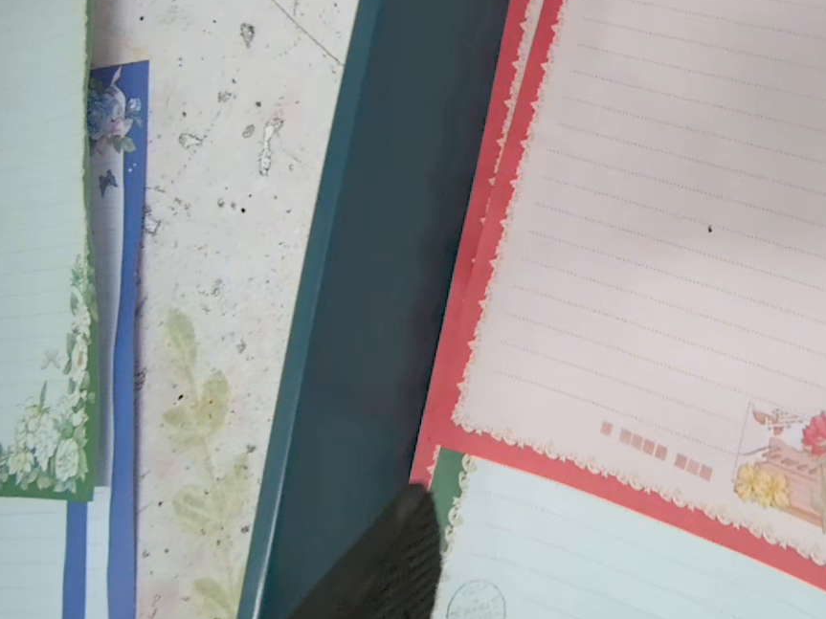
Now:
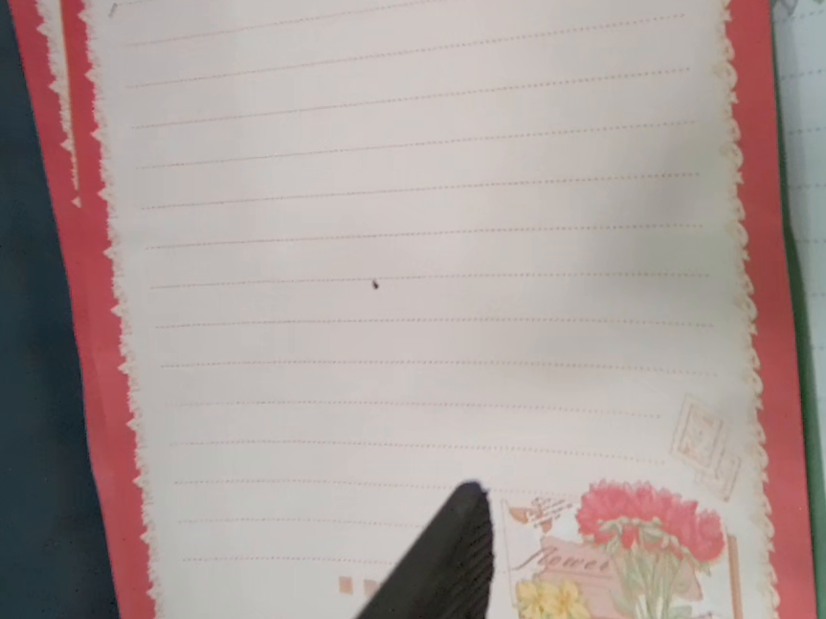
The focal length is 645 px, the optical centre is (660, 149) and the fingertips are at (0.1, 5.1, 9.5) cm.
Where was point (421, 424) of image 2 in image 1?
[709, 333]
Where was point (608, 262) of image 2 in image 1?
out of view
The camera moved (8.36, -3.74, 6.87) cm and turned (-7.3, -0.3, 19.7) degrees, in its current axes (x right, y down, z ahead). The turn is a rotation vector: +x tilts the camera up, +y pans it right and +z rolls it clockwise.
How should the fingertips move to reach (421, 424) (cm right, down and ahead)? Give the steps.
Same point in image 1: (709, 333)
Lens distortion: small
With the camera's turn undone = (709, 333) rotated by (7.3, 0.3, -19.7) degrees = (755, 222)
Shift in x = 755 - 421 = 334 px
Pixels from centre = 755 - 660 = 95 px
Depth = (focal length * move right - pixels from centre * move ahead) / shift = (645 * 8.36 - 95 * 6.87) / 334 = (5392.2 - 652.65) / 334 = 4739.55 / 334 = 14.2 cm
Right of the camera ~ -5.3 cm
Down from the camera ~ 5.7 cm
From the fingertips = (right, down, depth) - fingertips = (-5.3, 5.7, 14.2) - (0.1, 5.1, 9.5) = (-5.4, 0.6, 4.7) cm
Is that point where the fingertips would close? no
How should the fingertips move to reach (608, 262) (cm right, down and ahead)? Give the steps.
Same point in image 1: out of view, so can't triangulate
Estimated depth ~ 12.8 cm
Right of the camera = (x - centre x) * depth / focal length = (608 - 660) * 12.8 / 645 = -1.0 cm
Down from the camera = (y - centre y) * depth / focal length = (262 - 149) * 12.8 / 645 = 2.2 cm
From the fingertips = (right, down, depth) - fingertips = (-1.0, 2.2, 12.8) - (0.1, 5.1, 9.5) = (-1.1, -2.9, 3.3) cm
Is that point where the fingertips would close? no
